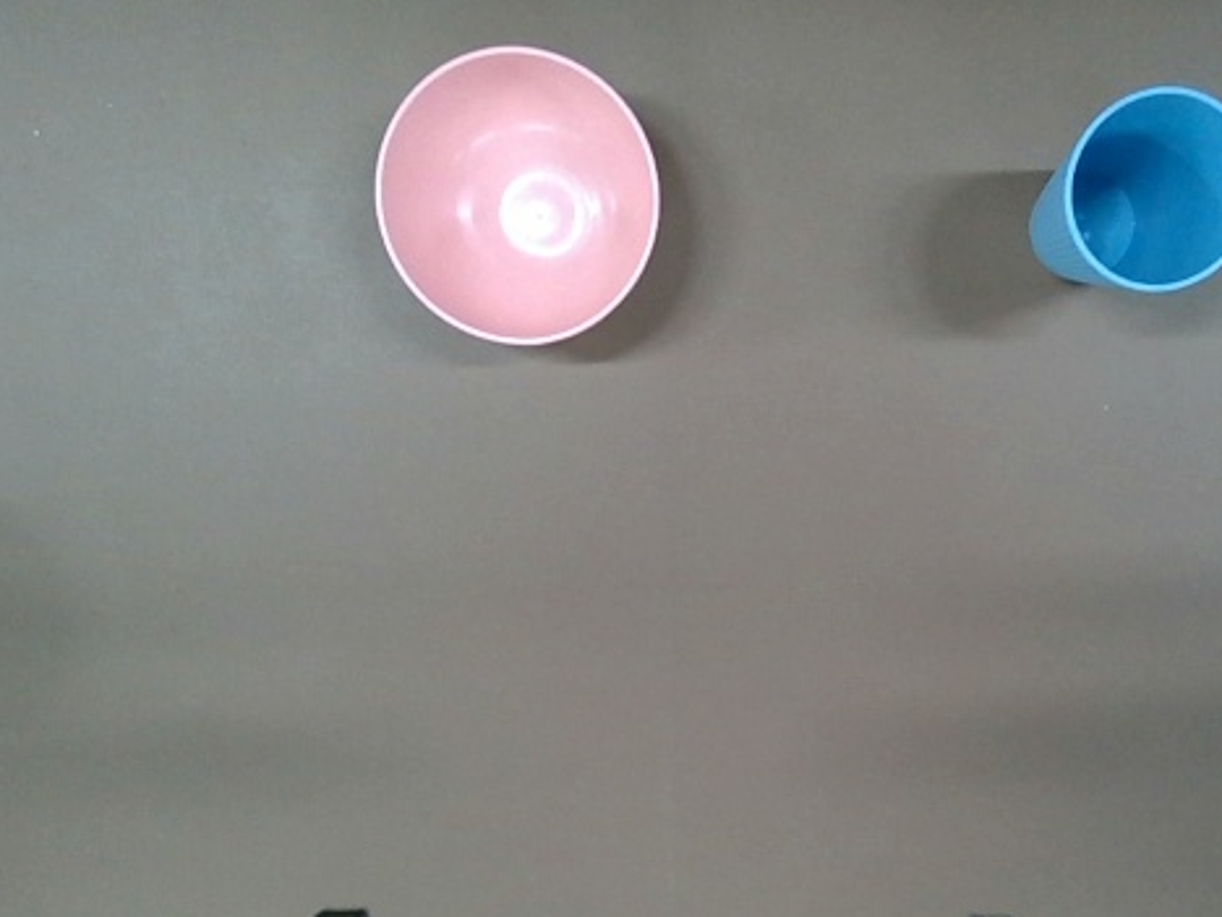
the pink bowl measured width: 0.14 meters.
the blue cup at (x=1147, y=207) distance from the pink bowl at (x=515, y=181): 0.32 meters.
